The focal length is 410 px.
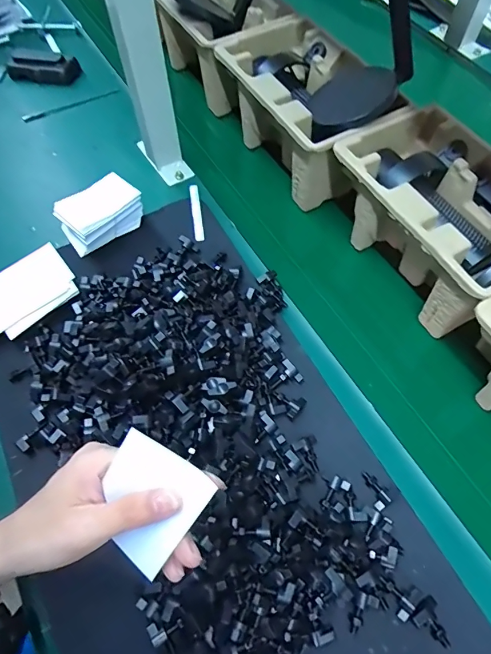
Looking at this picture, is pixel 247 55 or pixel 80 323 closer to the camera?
pixel 80 323

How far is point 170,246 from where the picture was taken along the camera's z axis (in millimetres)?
479

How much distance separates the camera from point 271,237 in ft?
1.890

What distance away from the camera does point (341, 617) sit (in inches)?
12.39

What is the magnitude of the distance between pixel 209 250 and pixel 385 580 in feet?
1.233

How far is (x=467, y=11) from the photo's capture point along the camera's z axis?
641 mm

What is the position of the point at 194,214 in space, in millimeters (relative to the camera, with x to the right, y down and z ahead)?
(-64, -140, 515)

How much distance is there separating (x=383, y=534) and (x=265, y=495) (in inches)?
3.96

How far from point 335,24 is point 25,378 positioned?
109.7 centimetres

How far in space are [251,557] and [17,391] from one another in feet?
0.906

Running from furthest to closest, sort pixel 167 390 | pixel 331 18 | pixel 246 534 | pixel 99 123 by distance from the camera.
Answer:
1. pixel 331 18
2. pixel 99 123
3. pixel 167 390
4. pixel 246 534

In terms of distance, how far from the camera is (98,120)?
26.04 inches

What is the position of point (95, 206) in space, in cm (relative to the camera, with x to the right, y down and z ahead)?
(-17.9, -14.5, 49.9)

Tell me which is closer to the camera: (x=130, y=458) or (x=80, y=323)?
(x=130, y=458)

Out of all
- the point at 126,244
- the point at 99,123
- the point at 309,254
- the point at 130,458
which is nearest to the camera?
the point at 130,458

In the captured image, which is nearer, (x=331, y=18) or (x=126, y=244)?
(x=126, y=244)

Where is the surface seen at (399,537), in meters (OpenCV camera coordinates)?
(0.131, 0.178, 0.342)

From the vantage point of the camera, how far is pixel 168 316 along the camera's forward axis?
41.4cm

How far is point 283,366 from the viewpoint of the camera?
0.410 meters

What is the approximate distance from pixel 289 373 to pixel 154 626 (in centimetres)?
23.7

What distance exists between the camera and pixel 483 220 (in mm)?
422

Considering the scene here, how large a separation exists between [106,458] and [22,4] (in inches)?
36.65

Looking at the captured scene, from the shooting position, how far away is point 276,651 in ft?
0.978
